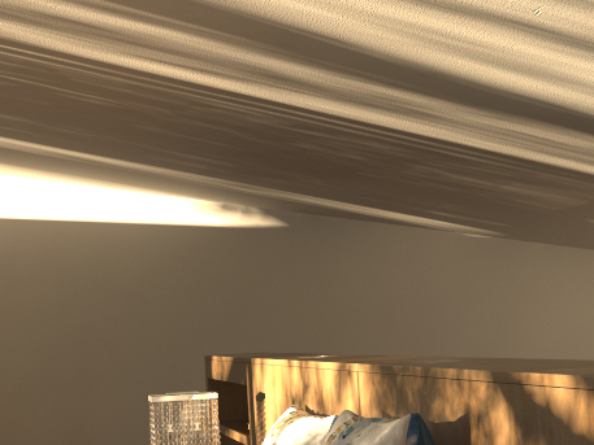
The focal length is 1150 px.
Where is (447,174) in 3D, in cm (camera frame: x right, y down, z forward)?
(77, -25, 593)

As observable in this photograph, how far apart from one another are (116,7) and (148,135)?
2047mm

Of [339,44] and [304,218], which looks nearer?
[339,44]

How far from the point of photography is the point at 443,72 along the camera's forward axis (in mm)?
4035

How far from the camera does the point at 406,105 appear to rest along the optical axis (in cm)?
457

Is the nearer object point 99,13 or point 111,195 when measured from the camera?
point 99,13

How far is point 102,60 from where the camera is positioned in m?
4.30

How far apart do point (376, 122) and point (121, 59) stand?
120 centimetres

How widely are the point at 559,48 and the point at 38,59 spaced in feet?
6.42

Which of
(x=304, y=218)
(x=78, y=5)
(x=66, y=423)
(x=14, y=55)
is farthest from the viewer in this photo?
(x=304, y=218)

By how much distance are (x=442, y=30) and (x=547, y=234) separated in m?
4.36

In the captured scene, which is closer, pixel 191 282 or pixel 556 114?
pixel 556 114

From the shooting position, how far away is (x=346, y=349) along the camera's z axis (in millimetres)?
7790

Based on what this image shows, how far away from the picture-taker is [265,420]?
4.26 meters

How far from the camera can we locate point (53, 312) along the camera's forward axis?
740cm

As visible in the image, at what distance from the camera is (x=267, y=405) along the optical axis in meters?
4.23

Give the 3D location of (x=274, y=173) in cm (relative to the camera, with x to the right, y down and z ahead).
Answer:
(-12, -27, 638)

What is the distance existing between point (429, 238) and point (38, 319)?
2713 millimetres

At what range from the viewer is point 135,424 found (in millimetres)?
7434

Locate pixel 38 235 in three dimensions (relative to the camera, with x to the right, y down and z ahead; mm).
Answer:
(-1687, 85, 7427)

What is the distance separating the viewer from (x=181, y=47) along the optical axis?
4022mm

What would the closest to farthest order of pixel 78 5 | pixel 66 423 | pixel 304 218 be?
pixel 78 5, pixel 66 423, pixel 304 218

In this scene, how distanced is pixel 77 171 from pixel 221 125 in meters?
2.01
